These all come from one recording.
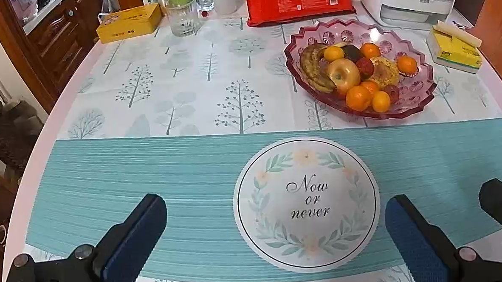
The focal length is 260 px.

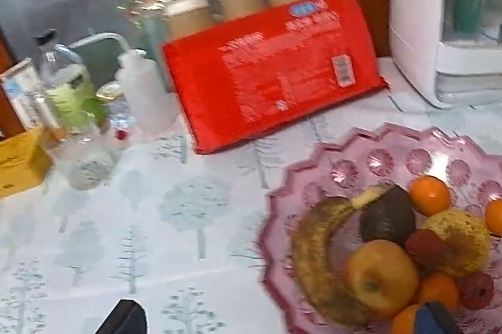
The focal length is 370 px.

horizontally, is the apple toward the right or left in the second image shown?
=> right
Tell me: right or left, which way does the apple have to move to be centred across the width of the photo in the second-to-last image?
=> left
